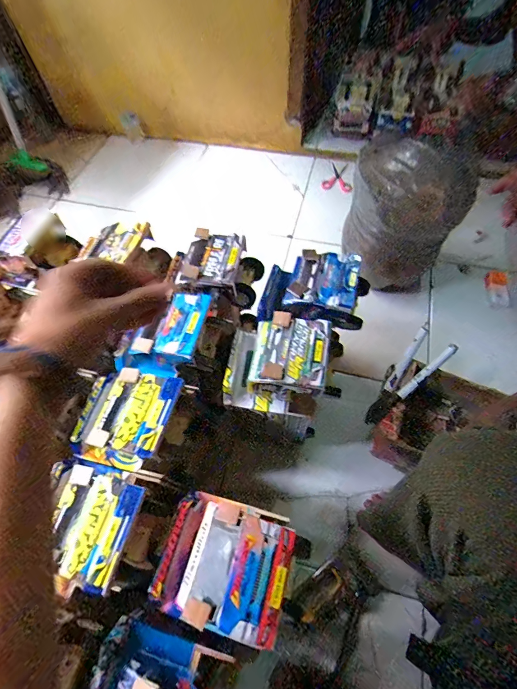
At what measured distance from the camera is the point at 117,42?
0.985 metres

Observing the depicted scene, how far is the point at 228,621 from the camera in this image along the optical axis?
31.7cm

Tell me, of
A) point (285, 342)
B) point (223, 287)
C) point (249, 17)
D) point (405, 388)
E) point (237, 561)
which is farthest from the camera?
point (249, 17)

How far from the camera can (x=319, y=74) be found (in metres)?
1.007

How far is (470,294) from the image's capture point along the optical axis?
2.778 feet

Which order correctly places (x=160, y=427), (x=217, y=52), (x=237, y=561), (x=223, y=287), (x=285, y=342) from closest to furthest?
1. (x=237, y=561)
2. (x=160, y=427)
3. (x=285, y=342)
4. (x=223, y=287)
5. (x=217, y=52)

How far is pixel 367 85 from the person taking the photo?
3.148 ft

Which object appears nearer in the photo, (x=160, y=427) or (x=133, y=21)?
(x=160, y=427)

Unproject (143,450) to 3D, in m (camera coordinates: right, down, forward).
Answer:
(-0.134, 0.123, 0.390)

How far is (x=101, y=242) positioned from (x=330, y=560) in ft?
2.291

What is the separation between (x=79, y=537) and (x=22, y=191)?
45.36 inches

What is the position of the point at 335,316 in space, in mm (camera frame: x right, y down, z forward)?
(116, -42, 503)

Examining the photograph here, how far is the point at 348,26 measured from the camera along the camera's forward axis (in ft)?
2.899

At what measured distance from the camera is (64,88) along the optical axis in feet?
3.546

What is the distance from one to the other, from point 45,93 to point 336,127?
0.951 meters

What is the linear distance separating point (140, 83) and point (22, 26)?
0.325 m

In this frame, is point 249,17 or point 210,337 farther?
point 249,17

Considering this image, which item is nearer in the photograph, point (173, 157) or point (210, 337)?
point (210, 337)

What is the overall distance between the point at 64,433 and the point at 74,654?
23.6 centimetres

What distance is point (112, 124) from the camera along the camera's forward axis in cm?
117.0

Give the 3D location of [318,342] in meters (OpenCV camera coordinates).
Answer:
(0.081, -0.003, 0.452)

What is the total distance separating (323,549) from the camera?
2.080ft

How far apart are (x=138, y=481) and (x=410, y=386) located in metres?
0.455
